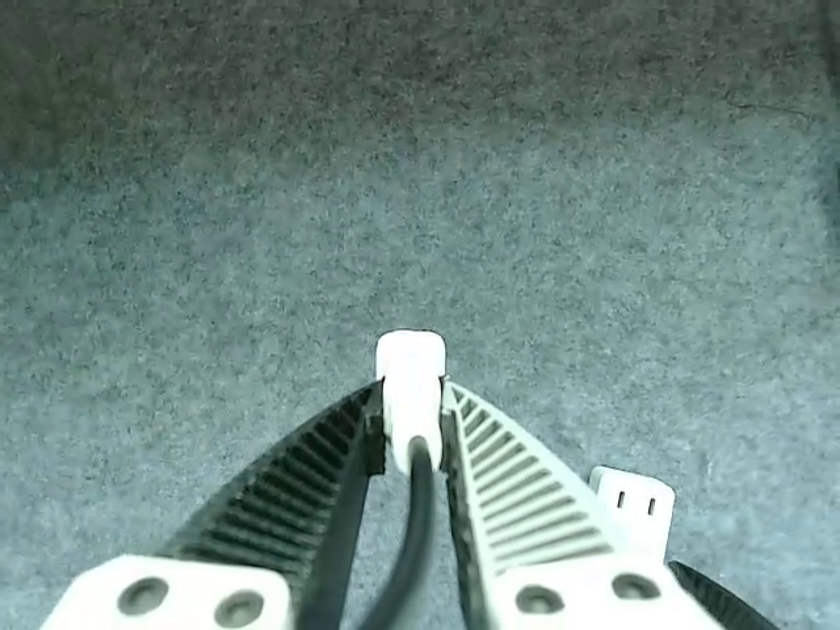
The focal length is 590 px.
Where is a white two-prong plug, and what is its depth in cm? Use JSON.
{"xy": [410, 373], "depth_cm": 12.7}
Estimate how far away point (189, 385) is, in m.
0.265
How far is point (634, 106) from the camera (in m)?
0.278
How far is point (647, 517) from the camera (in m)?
0.231
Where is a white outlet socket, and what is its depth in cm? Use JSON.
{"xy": [634, 498], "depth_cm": 23.2}
